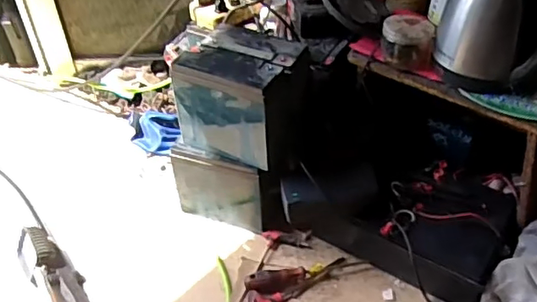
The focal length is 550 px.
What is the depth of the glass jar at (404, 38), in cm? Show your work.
Edge pixels: (407, 14), (408, 70)
Physical span across the line of sight ≈ 9.6 cm
Span in the image = √((408 − 407)² + (70 − 14)²) = 56 px
Depth = focal length × physical span / span in the image = 550 × 9.6 / 56 = 94.3 cm
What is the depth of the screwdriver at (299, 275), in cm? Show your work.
Edge pixels: (246, 279), (340, 263)
Physical span across the line of sight ≈ 16.6 cm
Span in the image = √((340 − 246)² + (279 − 263)²) = 95 px
Depth = focal length × physical span / span in the image = 550 × 16.6 / 95 = 96.1 cm
